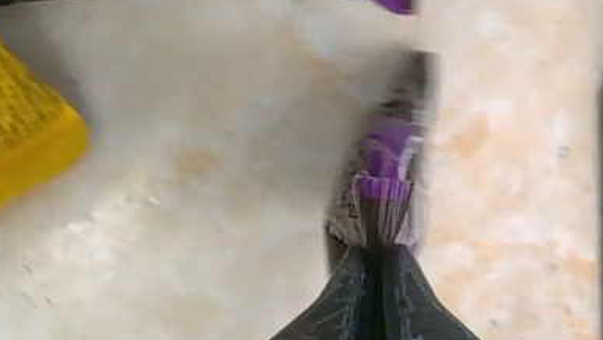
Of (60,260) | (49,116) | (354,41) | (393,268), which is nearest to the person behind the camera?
(393,268)

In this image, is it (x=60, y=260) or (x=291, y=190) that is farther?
(x=291, y=190)

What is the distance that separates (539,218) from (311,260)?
4.58 inches

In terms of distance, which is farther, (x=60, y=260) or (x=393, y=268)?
(x=60, y=260)

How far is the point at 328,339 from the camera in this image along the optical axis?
3.58 inches

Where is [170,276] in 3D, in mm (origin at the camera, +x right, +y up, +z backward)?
(-39, -33, -218)

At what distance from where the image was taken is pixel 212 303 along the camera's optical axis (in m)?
0.227

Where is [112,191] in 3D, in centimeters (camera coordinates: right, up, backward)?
(-5.3, -0.6, -20.4)

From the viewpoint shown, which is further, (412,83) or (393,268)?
(412,83)

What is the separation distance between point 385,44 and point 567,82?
0.099 metres

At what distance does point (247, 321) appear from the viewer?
0.234 metres

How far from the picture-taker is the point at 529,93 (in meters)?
0.274

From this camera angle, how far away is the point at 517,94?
0.887 ft

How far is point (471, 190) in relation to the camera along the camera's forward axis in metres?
0.270

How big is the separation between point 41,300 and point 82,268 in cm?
1.3

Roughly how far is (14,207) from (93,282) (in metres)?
0.031

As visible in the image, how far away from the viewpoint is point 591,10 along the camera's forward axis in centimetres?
28.1

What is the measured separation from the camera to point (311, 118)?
228mm

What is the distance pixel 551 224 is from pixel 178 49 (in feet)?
0.616

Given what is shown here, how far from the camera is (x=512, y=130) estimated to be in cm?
27.4

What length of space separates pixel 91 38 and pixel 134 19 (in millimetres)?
12

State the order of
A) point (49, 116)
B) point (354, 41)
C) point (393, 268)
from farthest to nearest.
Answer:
1. point (354, 41)
2. point (49, 116)
3. point (393, 268)

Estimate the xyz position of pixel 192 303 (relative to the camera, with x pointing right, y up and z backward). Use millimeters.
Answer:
(-34, -42, -223)
